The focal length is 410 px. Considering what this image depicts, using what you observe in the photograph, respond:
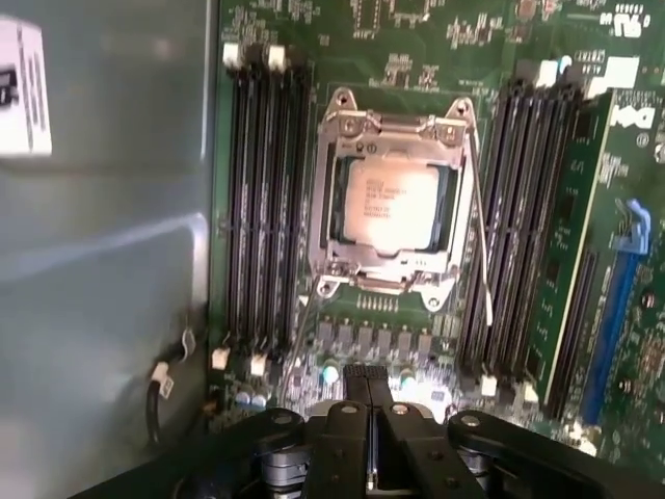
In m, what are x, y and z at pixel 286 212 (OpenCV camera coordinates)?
(-0.024, -0.021, 0.206)

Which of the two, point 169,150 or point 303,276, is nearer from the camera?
point 169,150

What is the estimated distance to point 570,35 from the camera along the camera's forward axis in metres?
0.178

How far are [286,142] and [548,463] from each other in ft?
0.536

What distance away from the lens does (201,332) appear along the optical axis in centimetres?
22.1

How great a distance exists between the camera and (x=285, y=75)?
183mm

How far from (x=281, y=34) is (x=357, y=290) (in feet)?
0.420

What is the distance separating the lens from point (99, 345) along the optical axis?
14.2cm

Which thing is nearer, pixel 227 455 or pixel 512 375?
pixel 227 455

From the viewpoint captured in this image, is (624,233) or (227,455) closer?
(227,455)

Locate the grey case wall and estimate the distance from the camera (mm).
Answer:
(104,261), 138 mm

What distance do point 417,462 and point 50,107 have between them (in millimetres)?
124

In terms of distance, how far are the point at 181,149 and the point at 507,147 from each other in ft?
0.480

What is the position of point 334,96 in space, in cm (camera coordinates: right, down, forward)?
(0.0, -7.4, 19.2)

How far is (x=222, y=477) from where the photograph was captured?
91 millimetres

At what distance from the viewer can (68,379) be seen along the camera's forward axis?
12.8 centimetres

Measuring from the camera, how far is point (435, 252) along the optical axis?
19.7 centimetres

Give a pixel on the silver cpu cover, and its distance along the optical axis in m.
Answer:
(392, 128), 0.188 m

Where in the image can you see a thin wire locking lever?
(483,254)

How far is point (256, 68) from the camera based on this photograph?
0.180 metres
